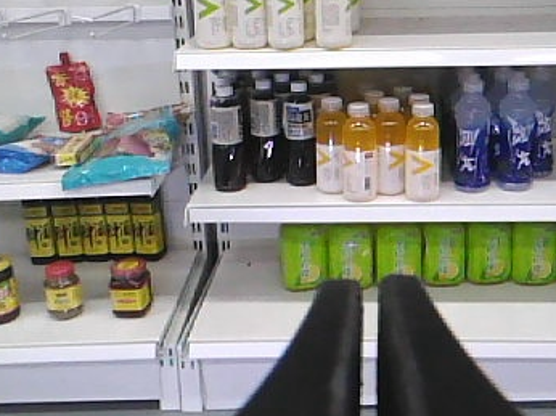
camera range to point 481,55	4 ft.
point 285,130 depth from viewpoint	5 ft.
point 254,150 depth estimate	5 ft.
